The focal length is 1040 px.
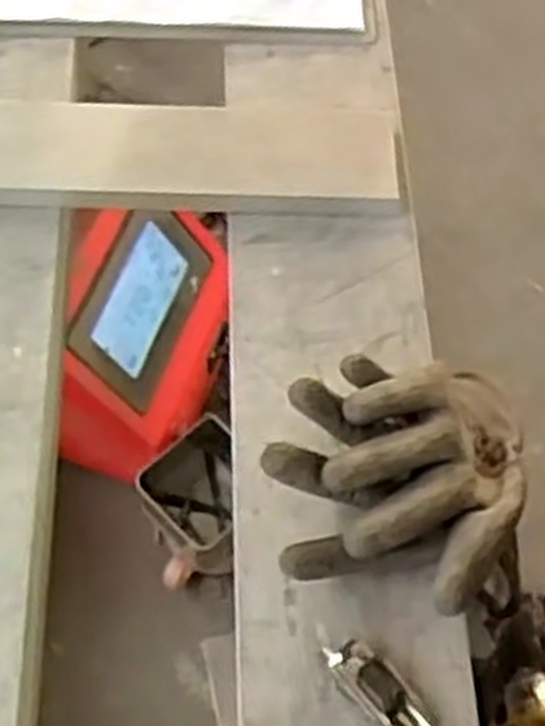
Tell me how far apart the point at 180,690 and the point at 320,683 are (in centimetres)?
71.3

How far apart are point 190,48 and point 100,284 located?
383mm

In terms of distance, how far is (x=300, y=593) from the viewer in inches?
22.03

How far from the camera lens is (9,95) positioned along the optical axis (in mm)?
688

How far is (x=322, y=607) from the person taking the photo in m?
0.558

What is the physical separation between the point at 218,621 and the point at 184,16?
2.498ft

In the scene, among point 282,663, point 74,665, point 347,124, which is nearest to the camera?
point 282,663

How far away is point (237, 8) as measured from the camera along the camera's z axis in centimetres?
73.5

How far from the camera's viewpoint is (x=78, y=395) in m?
1.077

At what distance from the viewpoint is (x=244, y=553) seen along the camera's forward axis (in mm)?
577

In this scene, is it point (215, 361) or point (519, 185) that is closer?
point (215, 361)

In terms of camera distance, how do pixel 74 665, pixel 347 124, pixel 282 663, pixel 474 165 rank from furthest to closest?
pixel 474 165, pixel 74 665, pixel 347 124, pixel 282 663

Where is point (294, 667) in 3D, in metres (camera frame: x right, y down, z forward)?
(0.011, 0.154, 0.550)

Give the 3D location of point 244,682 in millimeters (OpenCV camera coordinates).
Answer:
(-15, 160, 545)

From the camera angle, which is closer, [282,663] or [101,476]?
[282,663]

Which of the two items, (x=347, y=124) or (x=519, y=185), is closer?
(x=347, y=124)

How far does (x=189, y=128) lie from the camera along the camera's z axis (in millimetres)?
671

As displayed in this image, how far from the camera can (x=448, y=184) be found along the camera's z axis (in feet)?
4.727

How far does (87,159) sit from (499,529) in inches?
13.05

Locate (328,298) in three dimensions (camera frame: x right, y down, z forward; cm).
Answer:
(3.4, -4.0, 63.9)

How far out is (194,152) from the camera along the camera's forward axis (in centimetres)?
66.0

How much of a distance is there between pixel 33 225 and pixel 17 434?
0.143 meters

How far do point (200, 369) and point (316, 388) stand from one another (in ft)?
2.261
